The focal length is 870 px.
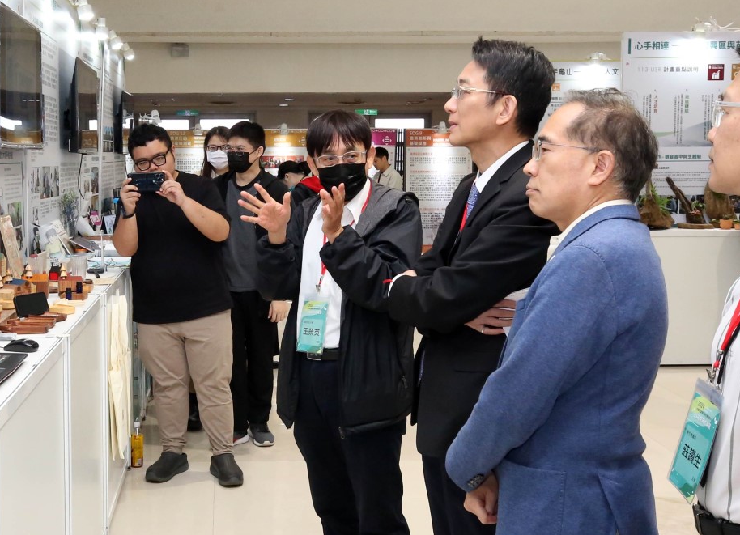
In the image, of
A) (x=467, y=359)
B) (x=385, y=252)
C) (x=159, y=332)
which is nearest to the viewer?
(x=467, y=359)

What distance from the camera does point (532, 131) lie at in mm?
2104

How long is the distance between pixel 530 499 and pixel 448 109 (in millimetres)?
954

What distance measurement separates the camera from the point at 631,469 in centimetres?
161

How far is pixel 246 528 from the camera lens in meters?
3.61

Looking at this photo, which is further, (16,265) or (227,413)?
(227,413)

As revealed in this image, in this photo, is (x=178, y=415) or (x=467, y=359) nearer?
(x=467, y=359)

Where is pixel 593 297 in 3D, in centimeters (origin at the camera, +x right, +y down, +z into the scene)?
(36, 5, 152)

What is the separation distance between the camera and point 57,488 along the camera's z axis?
2300 mm

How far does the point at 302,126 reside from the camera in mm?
13337

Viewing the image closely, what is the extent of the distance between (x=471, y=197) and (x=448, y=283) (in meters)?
0.27

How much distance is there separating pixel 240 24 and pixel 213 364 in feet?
22.6

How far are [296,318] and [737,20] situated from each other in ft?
32.4

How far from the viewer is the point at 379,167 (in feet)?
22.7

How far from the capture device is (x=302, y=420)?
8.35 ft

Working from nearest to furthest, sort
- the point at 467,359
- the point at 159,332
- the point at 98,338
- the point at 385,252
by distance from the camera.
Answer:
the point at 467,359, the point at 385,252, the point at 98,338, the point at 159,332

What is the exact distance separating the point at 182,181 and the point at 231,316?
112 centimetres

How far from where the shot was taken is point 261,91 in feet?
36.5

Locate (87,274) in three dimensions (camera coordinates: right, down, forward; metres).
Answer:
(-1.26, 0.03, 3.73)

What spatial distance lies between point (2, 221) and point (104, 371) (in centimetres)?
74

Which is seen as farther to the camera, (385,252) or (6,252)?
(6,252)

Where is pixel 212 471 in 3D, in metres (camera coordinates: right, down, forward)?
(-0.77, 0.99, 4.21)

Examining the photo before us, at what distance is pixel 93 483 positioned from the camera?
2998 mm
